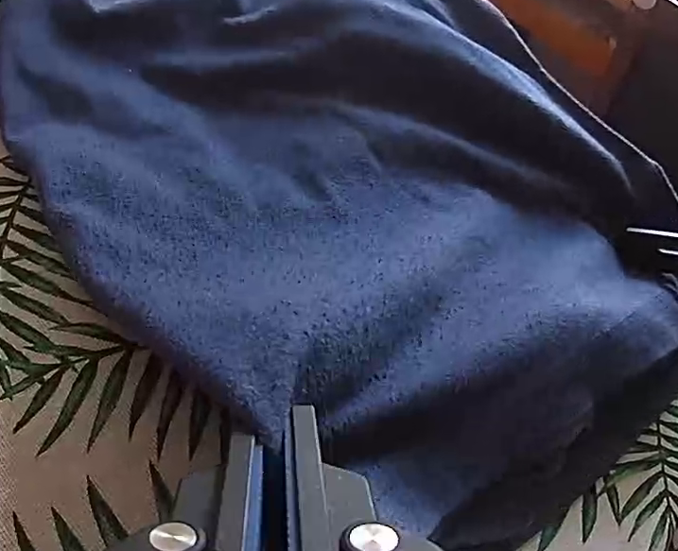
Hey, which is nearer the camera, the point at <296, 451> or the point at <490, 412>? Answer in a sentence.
When the point at <296, 451> and the point at <490, 412> are compared by distance to the camera, the closer is the point at <296, 451>.
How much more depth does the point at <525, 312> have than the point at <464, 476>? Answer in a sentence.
The point at <525, 312> is farther from the camera than the point at <464, 476> by 2.6 cm.
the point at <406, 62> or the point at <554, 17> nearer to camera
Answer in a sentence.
From the camera's viewpoint, the closer of the point at <406, 62> and the point at <554, 17> is the point at <406, 62>.
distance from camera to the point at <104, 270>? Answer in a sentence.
The camera sees the point at <104, 270> at a depth of 15.0 cm.
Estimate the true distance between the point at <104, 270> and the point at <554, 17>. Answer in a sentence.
The point at <104, 270> and the point at <554, 17> are 118.0 cm apart.
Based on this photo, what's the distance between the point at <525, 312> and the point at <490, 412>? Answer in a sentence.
The point at <525, 312> and the point at <490, 412> are 3.5 cm apart.
